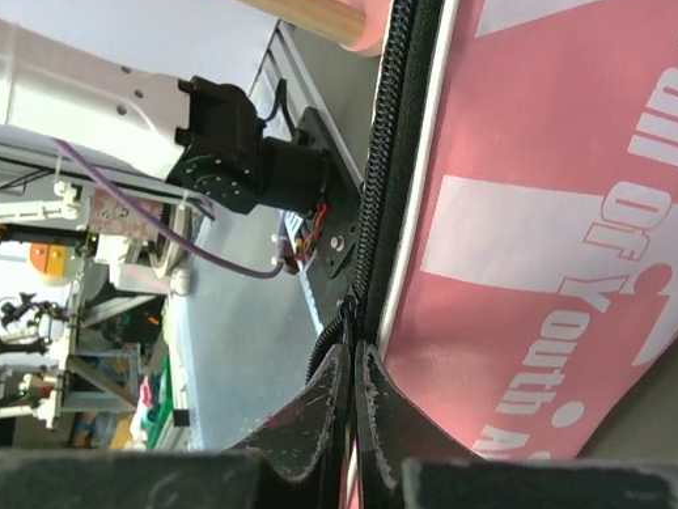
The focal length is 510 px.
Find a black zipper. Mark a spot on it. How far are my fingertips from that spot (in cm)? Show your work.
Where the fingertips would meet: at (354, 355), depth ≈ 14.9 cm
Black zipper: at (395, 77), depth ≈ 11.5 cm
Ahead = object depth - fingertip depth = 11.5 - 14.9 = -3.4 cm
Right of the fingertips ≈ 1.0 cm
Down from the fingertips ≈ -6.7 cm
Straight-line distance = sqrt(ahead^2 + right^2 + down^2) = sqrt((-3.4)^2 + 1.0^2 + (-6.7)^2) = 7.6 cm
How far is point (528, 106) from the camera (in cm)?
12.7
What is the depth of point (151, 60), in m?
0.663
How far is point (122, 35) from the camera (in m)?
0.632
